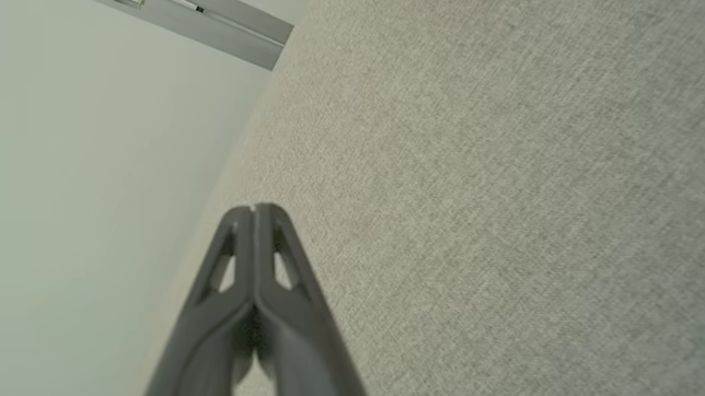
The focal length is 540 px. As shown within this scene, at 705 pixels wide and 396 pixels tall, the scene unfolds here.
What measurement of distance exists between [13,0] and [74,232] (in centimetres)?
34.7

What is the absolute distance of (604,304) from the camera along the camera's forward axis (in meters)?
0.173

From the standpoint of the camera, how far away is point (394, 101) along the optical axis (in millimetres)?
278

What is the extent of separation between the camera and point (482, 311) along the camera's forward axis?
0.203 metres

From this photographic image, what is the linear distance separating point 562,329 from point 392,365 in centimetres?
7.3

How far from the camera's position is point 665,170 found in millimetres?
170

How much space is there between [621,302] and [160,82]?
61.6 centimetres

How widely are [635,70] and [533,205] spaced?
51mm

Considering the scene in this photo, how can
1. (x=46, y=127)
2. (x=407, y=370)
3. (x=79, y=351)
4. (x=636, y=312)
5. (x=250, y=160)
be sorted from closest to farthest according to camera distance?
1. (x=636, y=312)
2. (x=407, y=370)
3. (x=250, y=160)
4. (x=46, y=127)
5. (x=79, y=351)

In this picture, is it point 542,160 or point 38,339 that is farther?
point 38,339

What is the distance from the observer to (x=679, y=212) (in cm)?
16.4

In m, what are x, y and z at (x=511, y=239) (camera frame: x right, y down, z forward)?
(0.053, 0.014, 0.202)

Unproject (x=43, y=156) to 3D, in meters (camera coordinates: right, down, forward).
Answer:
(-0.415, -0.054, 0.662)

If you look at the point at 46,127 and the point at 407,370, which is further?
the point at 46,127

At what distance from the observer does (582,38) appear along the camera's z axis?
20.3 cm

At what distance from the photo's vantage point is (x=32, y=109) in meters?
0.622

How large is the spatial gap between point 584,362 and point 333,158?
0.172 meters

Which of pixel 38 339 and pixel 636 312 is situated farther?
pixel 38 339

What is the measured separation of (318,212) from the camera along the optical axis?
309 mm

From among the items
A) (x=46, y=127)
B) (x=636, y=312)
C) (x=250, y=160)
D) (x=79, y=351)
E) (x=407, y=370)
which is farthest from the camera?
(x=79, y=351)

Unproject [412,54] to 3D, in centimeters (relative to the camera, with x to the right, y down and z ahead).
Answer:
(2.9, -7.2, 27.8)

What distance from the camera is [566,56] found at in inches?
8.12

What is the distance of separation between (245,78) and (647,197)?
0.599 metres
